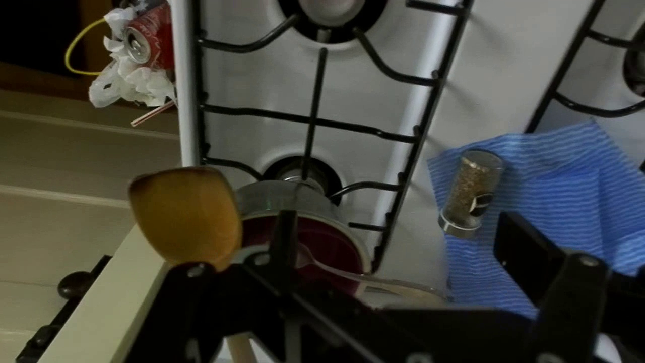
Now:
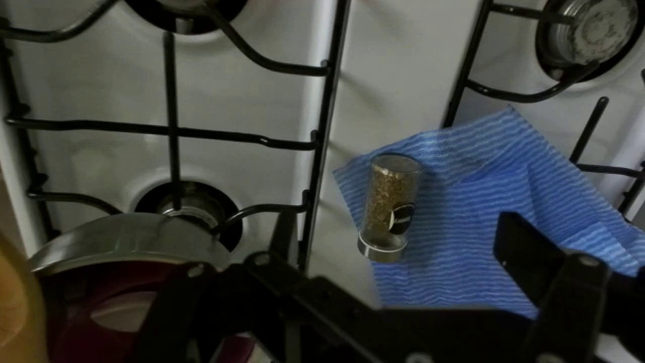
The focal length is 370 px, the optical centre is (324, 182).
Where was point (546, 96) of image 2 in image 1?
[626, 112]
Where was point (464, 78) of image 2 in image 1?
[552, 91]
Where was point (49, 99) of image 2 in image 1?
[220, 88]
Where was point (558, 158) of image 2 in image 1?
[629, 166]
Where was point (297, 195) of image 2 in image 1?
[391, 176]
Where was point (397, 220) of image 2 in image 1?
[477, 205]
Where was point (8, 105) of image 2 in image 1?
[196, 92]
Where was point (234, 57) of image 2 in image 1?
[359, 62]
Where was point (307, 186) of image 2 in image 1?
[402, 170]
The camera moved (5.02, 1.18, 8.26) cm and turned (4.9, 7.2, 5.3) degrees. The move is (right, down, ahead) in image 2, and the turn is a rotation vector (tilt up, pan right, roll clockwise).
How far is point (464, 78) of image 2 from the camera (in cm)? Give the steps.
Same point in image 1: (552, 91)
Lens distortion: small
Corrected for the turn = (552, 91) rotated by (-4.9, -7.2, -5.3) degrees = (482, 112)
Shift in y = 112 − 78 = 34 px
Pixels from centre = 112 − 182 = -70 px
Depth = (focal length × move down − pixels from centre × move ahead) ÷ shift = (370 × 1.18 − (-70) × 8.26) ÷ 34 = (436.6 − (-578.2)) ÷ 34 = 1014.8 ÷ 34 = 29.8 cm
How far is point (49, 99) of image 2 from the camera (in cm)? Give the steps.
Same point in image 1: (220, 88)
Lens distortion: small
Corrected for the turn = (220, 88) rotated by (-4.9, -7.2, -5.3) degrees = (163, 130)
Shift in x = 163 − 49 = 114 px
Pixels from centre = 163 − 324 = -161 px
Depth = (focal length × move right − pixels from centre × move ahead) ÷ shift = (370 × 5.02 − (-161) × 8.26) ÷ 114 = (1857.4 − (-1329.86)) ÷ 114 = 3187.26 ÷ 114 = 28.0 cm
